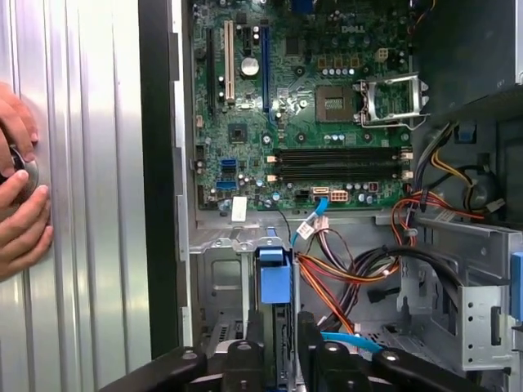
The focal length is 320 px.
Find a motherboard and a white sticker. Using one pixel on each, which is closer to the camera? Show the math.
Motherboard: pixel (283, 140), depth: about 36.6 cm
White sticker: pixel (239, 216), depth: about 30.7 cm
Comparison: 30.7 < 36.6
Closer: white sticker
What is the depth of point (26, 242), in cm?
35.8
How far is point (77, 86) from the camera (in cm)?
37.8
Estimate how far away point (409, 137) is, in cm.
36.6
